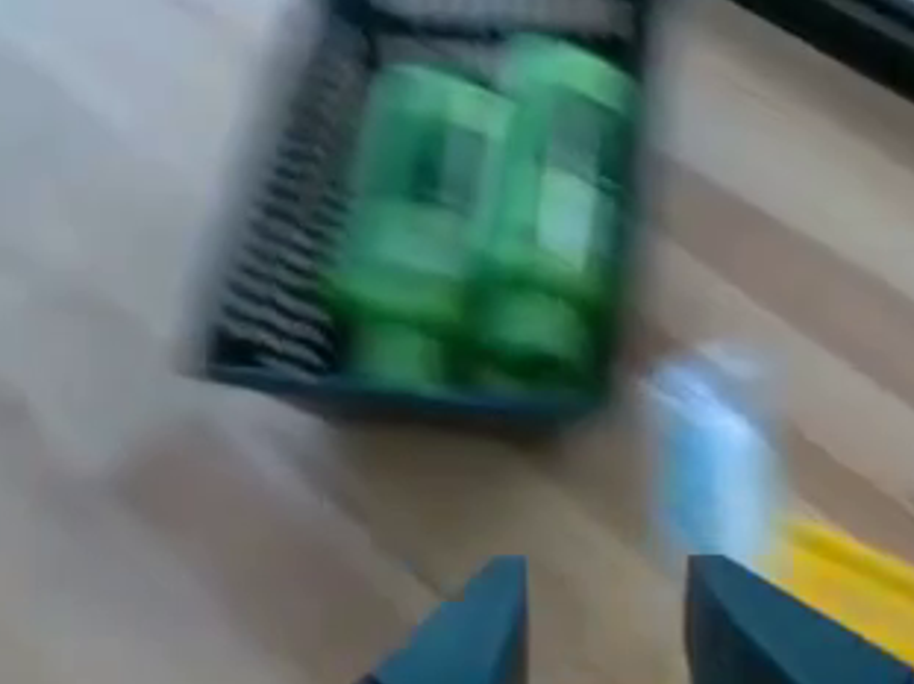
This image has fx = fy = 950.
range to the green bottle located at column 436, row 113 (mm) ... 274
the green bottle located at column 436, row 113 breadth (mm) ... 40
